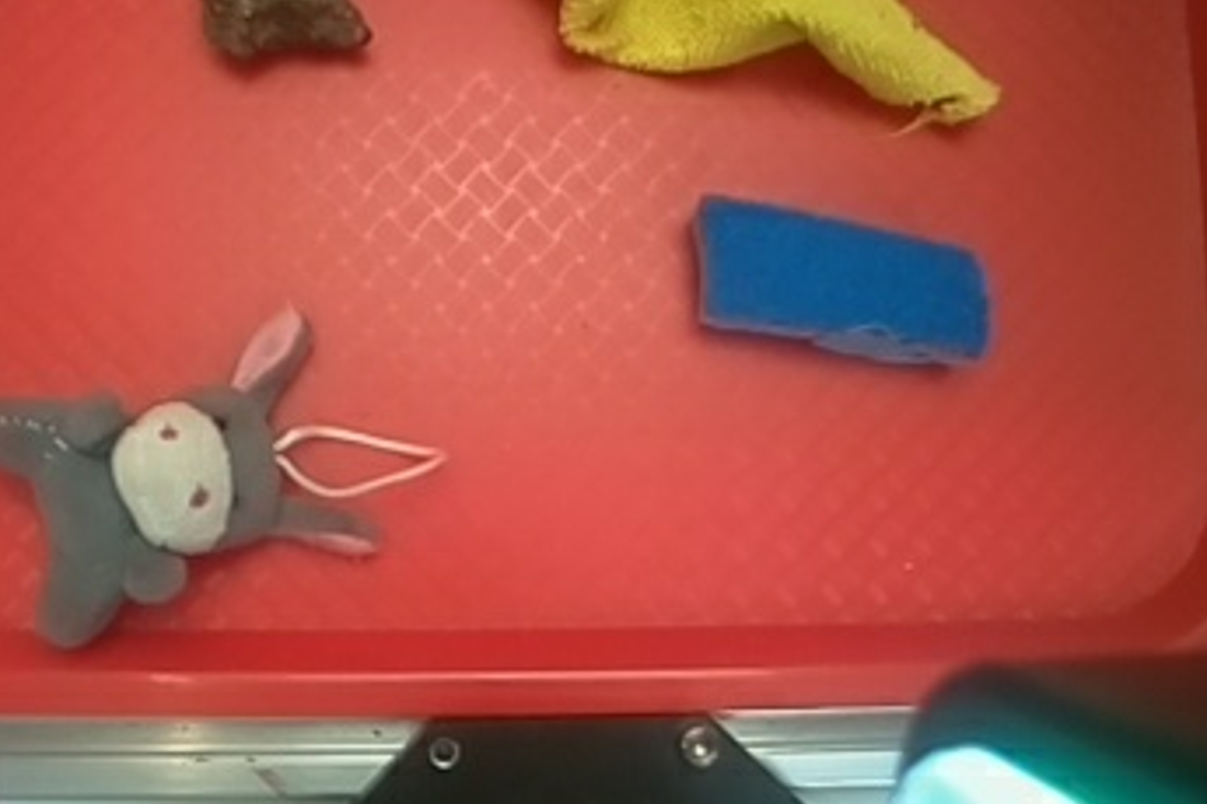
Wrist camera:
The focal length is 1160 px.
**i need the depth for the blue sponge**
10.7 in.

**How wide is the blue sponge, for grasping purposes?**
1.1 in.

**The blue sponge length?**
2.8 in.

